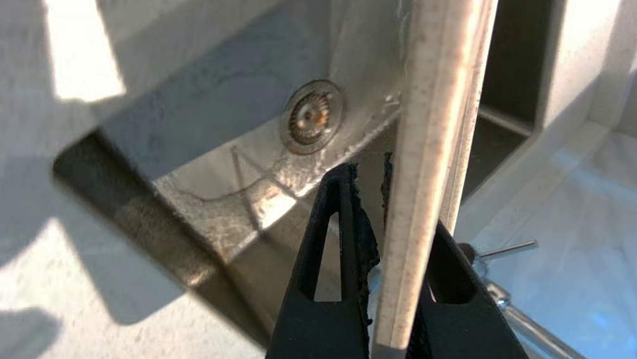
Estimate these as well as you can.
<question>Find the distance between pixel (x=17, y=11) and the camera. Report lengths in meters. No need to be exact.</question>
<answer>Looks like 0.16 meters.</answer>
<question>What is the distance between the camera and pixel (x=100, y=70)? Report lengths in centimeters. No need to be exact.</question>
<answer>I'd estimate 19 centimeters.</answer>
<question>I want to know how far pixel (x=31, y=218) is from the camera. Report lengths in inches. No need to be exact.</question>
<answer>About 8 inches.</answer>
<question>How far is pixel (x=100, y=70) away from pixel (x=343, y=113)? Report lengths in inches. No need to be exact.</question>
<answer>About 18 inches, straight-line.</answer>
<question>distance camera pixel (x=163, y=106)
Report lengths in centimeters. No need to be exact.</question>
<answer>I'd estimate 45 centimeters.</answer>
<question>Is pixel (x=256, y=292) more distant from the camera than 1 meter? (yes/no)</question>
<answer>no</answer>
